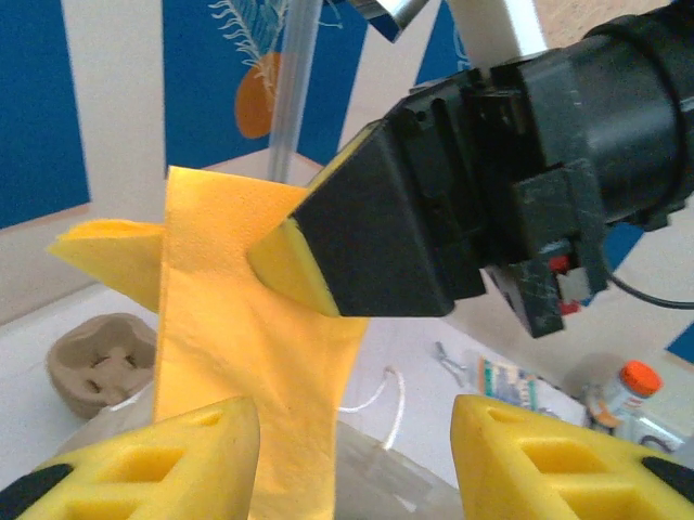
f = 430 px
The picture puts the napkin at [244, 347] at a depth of 0.155 metres.
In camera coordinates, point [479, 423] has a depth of 0.076 metres.
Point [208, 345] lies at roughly 0.152 metres from the camera.
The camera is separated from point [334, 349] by 0.156 metres.
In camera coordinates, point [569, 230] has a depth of 0.097 metres.
